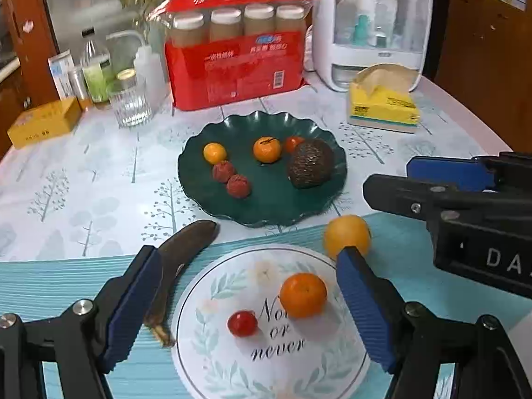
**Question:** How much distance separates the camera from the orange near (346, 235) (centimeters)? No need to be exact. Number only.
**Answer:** 28

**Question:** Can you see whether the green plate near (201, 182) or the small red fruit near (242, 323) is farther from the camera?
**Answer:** green plate

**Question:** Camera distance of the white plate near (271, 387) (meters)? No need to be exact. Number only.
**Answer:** 0.21

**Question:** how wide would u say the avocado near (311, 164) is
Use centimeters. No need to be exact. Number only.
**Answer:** 6

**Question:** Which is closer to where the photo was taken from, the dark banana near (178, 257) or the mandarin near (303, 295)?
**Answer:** mandarin

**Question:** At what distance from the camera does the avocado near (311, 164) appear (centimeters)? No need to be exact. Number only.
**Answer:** 35

